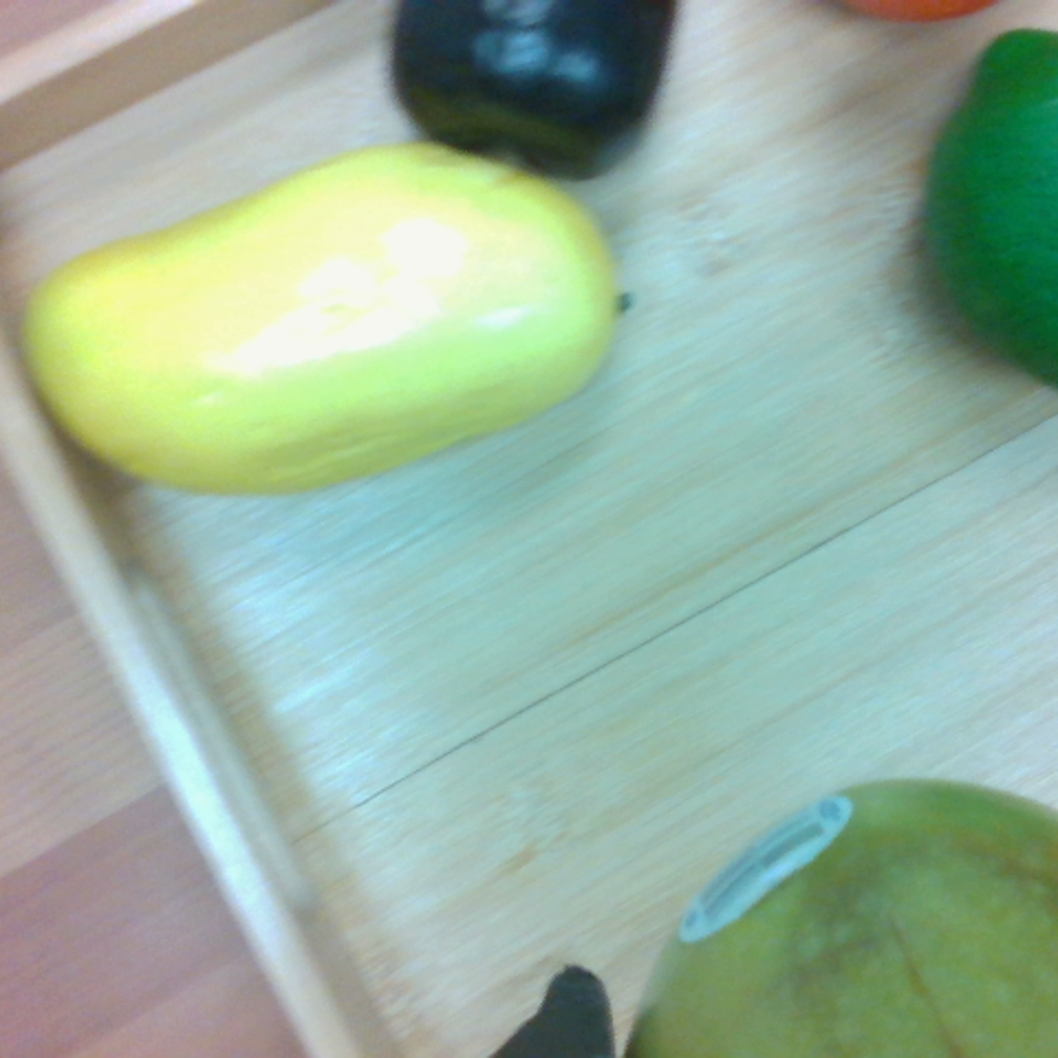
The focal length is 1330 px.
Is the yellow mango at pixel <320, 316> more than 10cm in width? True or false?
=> false
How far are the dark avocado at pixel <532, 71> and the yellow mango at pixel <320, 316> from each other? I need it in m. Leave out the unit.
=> 0.06
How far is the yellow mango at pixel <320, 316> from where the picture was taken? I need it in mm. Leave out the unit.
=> 245
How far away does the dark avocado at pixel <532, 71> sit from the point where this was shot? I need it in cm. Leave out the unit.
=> 25
